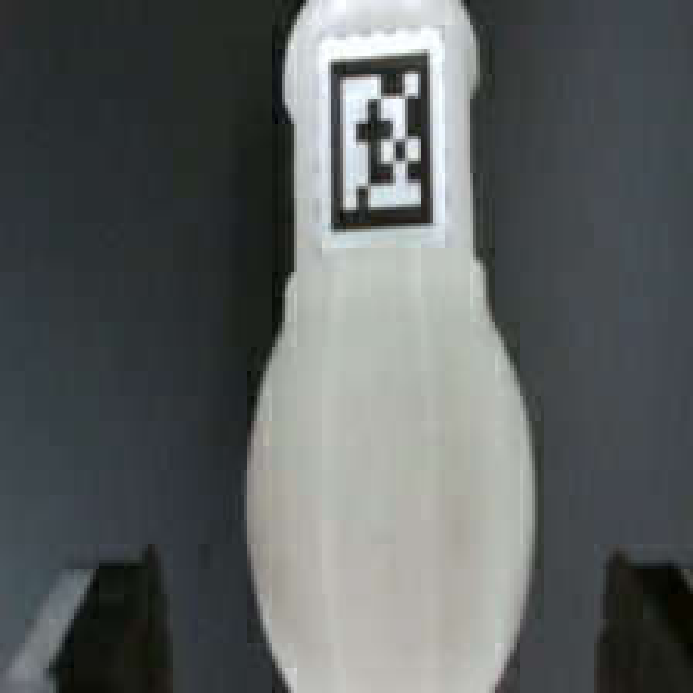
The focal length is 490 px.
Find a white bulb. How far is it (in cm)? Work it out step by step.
Position in the image: (391, 474)
Opposite edges: (276, 346), (502, 346)
Size in pixels = 502 - 276 = 226 px
Physical size ≈ 4.3 cm
Distance from the camera = focal length × physical size / size in pixels = 490 × 4.3 / 226 = 9.3 cm
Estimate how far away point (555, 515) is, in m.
0.138
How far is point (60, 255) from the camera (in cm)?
13.5
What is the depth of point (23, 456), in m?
0.133
